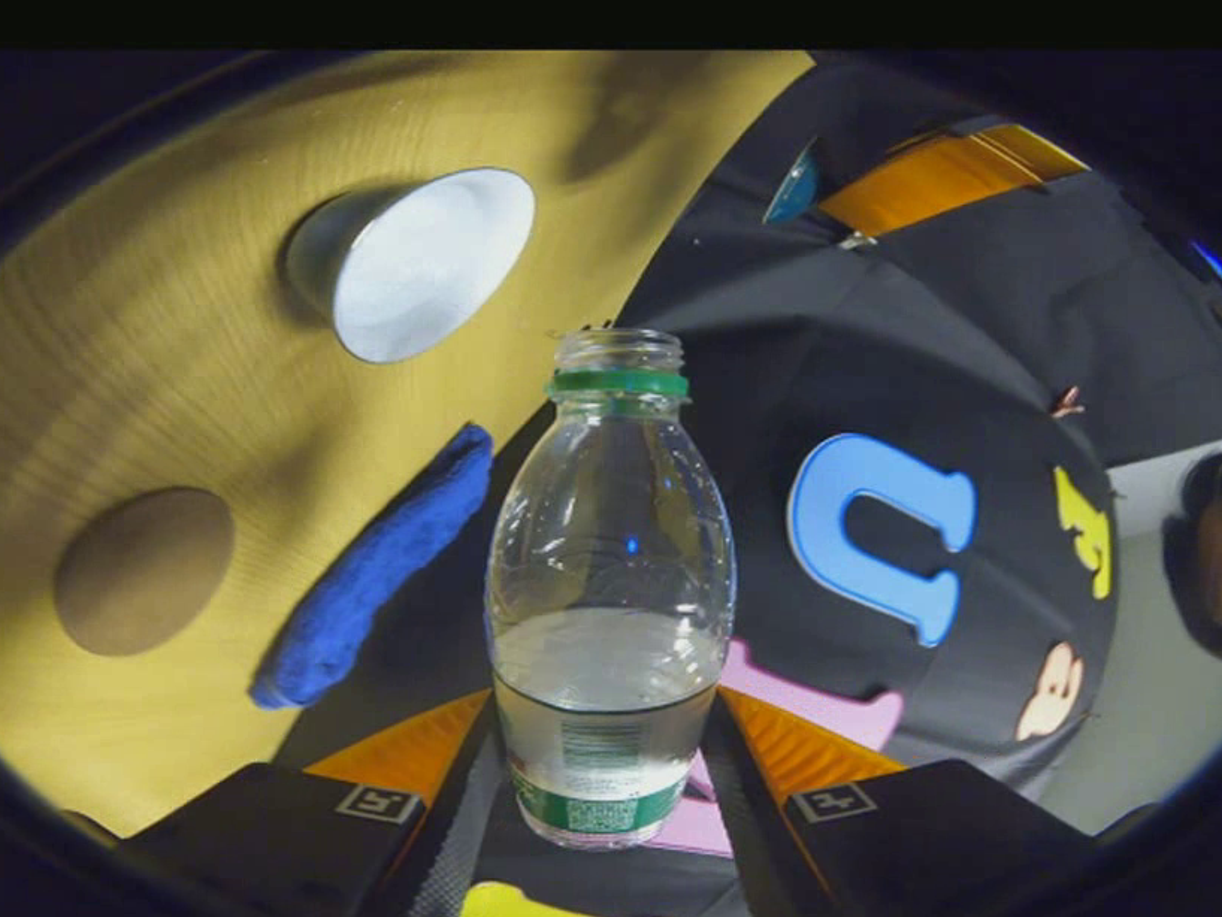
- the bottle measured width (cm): 5.9
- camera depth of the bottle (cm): 9.9
